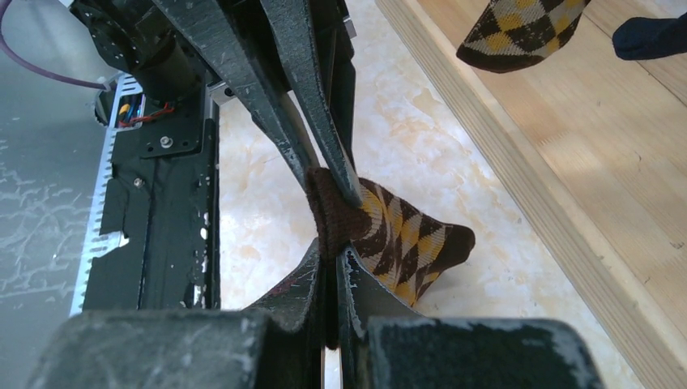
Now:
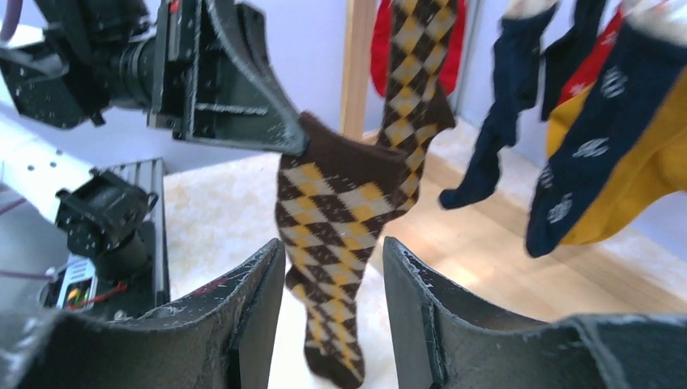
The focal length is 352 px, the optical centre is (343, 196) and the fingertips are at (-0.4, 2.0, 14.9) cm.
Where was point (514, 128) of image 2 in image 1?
out of view
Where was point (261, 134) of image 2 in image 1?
out of view
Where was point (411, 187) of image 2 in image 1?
[566, 18]
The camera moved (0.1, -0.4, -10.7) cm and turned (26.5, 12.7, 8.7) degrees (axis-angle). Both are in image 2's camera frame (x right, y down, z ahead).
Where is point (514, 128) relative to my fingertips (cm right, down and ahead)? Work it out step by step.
Same point in image 1: out of view, so can't triangulate
Estimated depth: about 25.5 cm
Right of the camera = (x - centre x) * depth / focal length = (514 - 343) * 25.5 / 352 = 12.4 cm
Down from the camera = (y - centre y) * depth / focal length = (128 - 196) * 25.5 / 352 = -4.9 cm
From the fingertips = (right, down, depth) - fingertips = (12.4, -4.9, 25.5) - (-0.4, 2.0, 14.9) = (12.8, -6.9, 10.6) cm
Between the fingers? no
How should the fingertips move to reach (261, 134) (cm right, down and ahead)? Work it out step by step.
Same point in image 1: out of view, so can't triangulate
Estimated depth: about 22.0 cm
Right of the camera = (x - centre x) * depth / focal length = (261 - 343) * 22.0 / 352 = -5.1 cm
Down from the camera = (y - centre y) * depth / focal length = (134 - 196) * 22.0 / 352 = -3.9 cm
From the fingertips = (right, down, depth) - fingertips = (-5.1, -3.9, 22.0) - (-0.4, 2.0, 14.9) = (-4.7, -5.9, 7.1) cm
Between the fingers? no
